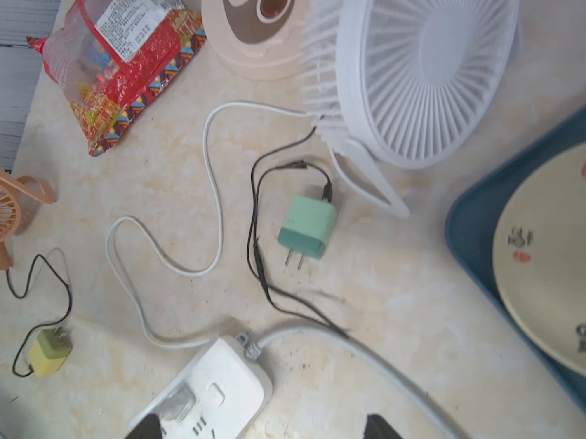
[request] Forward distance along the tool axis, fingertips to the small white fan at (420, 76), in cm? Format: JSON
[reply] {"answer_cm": 14}
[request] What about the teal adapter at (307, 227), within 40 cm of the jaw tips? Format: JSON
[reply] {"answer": true}
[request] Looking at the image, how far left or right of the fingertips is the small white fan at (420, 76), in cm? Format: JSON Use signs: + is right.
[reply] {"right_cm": 9}
